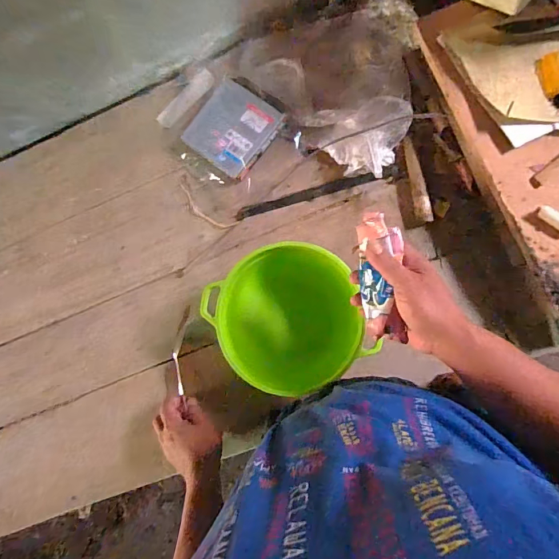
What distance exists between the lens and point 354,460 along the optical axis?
32.9cm

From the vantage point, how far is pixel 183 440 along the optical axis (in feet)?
1.835

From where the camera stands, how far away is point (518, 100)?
0.552 m

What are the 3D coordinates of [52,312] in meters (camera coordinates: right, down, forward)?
(-0.428, 0.063, 0.753)

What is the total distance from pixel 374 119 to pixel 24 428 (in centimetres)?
79.0

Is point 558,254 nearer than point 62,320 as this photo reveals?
Yes

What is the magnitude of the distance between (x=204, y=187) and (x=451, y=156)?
41.4 cm

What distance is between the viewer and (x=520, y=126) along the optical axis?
0.550m

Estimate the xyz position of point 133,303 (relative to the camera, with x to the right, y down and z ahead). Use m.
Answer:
(-0.262, 0.043, 0.717)

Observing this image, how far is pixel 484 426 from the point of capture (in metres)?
0.365

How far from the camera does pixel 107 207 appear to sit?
2.466 ft

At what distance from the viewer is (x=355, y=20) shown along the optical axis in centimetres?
66.6

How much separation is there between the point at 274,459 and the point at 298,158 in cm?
49.0

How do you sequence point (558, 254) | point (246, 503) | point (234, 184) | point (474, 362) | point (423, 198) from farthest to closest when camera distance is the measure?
point (234, 184) → point (423, 198) → point (558, 254) → point (474, 362) → point (246, 503)

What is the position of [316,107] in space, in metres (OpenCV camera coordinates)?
(0.063, -0.289, 0.673)

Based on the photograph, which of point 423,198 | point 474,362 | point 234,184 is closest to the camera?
point 474,362

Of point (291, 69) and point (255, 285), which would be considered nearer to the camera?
point (255, 285)

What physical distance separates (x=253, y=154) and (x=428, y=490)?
1.917 ft

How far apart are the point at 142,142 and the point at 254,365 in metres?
0.458

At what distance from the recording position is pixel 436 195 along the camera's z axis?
24.99 inches

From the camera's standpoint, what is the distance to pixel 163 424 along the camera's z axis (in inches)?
23.24

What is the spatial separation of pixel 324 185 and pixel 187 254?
26.8 cm

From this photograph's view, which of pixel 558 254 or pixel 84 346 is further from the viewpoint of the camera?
pixel 84 346
